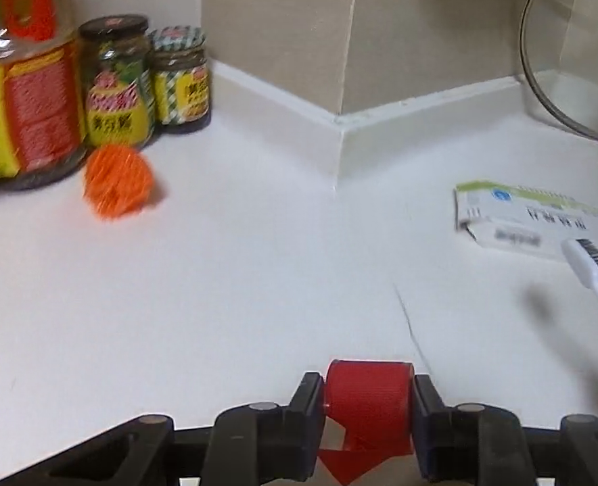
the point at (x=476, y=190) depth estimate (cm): 39.3
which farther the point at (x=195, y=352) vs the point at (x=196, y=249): point at (x=196, y=249)
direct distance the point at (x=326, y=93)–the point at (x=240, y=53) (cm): 12.7
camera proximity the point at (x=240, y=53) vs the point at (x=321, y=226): point at (x=321, y=226)
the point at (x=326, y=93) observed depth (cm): 40.5
